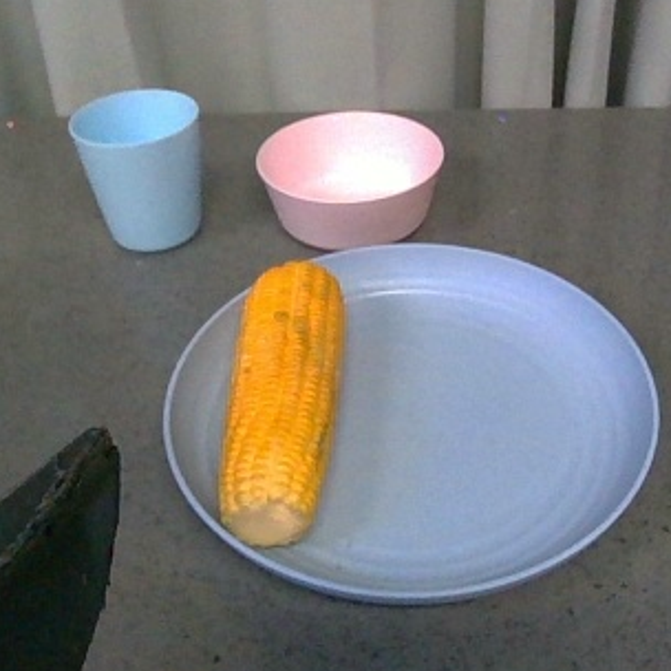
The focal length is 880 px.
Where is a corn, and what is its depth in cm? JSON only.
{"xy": [285, 398], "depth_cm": 37.2}
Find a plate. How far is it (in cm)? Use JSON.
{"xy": [517, 418], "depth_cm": 42.0}
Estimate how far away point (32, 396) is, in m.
0.44
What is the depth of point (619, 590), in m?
0.35
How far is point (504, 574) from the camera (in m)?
0.34
